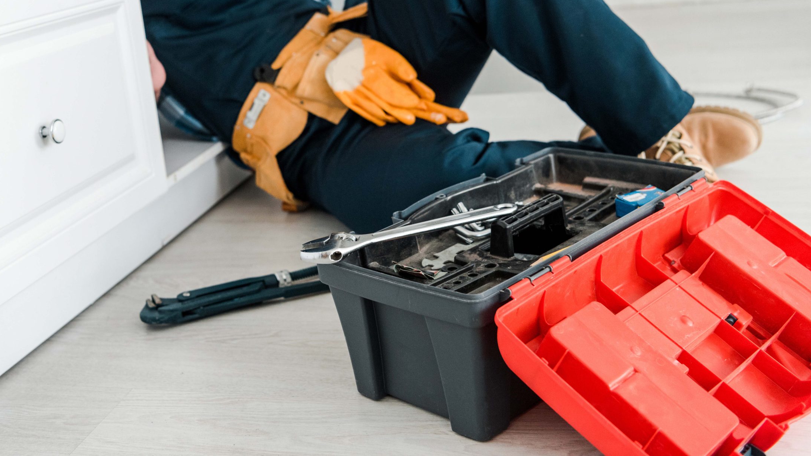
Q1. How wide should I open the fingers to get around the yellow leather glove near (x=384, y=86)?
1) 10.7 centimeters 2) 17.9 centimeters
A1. 1

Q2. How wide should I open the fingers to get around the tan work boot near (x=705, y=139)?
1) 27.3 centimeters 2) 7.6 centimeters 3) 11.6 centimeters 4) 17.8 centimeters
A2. 3

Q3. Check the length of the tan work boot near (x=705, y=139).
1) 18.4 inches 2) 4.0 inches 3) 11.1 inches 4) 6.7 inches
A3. 3

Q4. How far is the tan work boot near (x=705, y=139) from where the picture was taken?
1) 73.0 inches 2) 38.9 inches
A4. 1

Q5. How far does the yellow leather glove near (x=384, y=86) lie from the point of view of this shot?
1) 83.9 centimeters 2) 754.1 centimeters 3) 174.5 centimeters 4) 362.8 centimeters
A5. 3

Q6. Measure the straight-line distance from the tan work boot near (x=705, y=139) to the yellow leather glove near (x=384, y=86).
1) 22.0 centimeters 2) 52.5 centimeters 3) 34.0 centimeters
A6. 2

